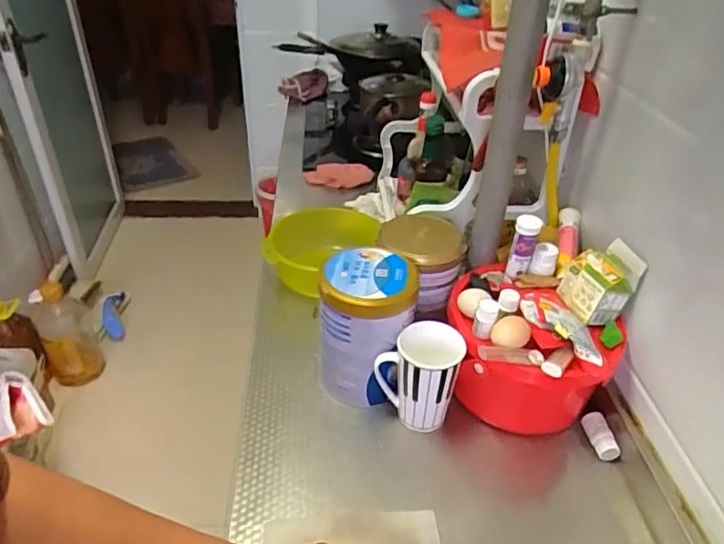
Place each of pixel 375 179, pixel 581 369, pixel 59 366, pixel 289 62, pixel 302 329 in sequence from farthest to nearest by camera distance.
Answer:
pixel 289 62 → pixel 59 366 → pixel 375 179 → pixel 302 329 → pixel 581 369

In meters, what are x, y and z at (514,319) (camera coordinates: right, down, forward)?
(0.188, 0.058, 0.678)

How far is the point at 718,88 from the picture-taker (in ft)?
2.200

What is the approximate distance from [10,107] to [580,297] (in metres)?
1.867

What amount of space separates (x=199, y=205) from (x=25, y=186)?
990 millimetres

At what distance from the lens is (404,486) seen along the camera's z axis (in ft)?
2.232

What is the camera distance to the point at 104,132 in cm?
264.0

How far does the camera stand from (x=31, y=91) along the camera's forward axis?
1.860 metres

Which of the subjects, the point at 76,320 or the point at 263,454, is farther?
the point at 76,320

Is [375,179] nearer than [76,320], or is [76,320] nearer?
[375,179]

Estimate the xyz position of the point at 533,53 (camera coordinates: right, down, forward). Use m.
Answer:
(0.208, -0.264, 0.664)

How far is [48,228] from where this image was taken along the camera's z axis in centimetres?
205.5

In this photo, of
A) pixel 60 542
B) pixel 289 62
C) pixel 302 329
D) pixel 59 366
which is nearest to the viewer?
pixel 60 542

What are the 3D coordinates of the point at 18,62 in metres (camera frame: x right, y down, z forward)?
(-1.129, -0.688, 1.809)

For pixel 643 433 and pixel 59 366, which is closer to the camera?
pixel 643 433

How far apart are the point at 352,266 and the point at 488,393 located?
0.241 metres

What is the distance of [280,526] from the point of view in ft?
2.081

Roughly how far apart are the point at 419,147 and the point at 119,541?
34.03 inches

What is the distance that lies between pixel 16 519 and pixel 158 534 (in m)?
0.094

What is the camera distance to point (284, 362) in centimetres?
84.4

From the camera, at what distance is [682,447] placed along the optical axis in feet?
2.171

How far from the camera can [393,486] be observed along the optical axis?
681 mm

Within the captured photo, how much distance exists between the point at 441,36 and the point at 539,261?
0.502 metres
